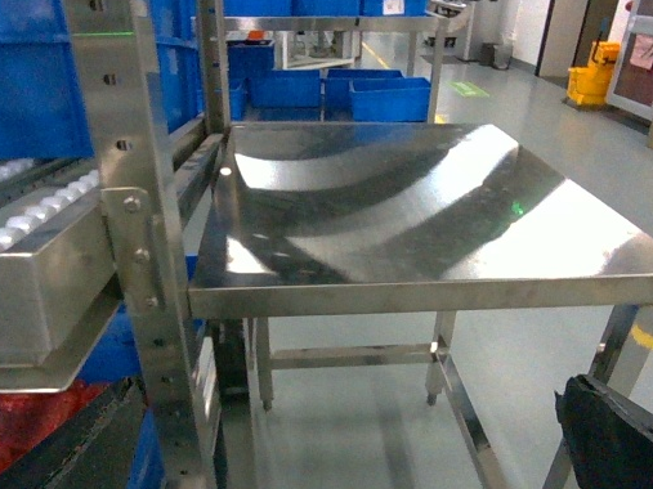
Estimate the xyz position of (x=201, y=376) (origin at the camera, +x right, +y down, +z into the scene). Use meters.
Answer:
(-0.139, 0.147, 0.562)

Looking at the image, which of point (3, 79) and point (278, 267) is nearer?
point (278, 267)

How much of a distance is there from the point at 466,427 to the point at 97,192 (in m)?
0.979

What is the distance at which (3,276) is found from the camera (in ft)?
0.969

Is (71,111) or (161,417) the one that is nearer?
(161,417)

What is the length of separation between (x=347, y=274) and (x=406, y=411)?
1.009 m

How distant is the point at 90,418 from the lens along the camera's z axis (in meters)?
0.080

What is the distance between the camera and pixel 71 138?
0.753m

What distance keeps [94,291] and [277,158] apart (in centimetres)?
53.8

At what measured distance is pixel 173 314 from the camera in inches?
18.72

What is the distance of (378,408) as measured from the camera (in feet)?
4.708

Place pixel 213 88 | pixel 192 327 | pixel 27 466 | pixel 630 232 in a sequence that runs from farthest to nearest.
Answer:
pixel 213 88
pixel 630 232
pixel 192 327
pixel 27 466

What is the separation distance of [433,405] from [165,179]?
1.217 m

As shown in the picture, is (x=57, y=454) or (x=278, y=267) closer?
(x=57, y=454)

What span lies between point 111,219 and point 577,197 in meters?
0.617

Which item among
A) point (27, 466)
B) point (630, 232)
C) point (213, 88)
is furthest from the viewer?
point (213, 88)

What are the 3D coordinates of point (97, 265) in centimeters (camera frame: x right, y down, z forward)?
(-18.2, 1.7, 40.2)

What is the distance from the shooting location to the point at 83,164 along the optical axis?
84.8 cm

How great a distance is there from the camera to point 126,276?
1.451ft

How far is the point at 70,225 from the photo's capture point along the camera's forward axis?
35.6cm

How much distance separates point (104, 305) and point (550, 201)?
23.22 inches

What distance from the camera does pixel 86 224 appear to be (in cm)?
38.5

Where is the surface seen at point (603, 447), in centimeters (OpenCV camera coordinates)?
(4.6, 3.4, 8.7)
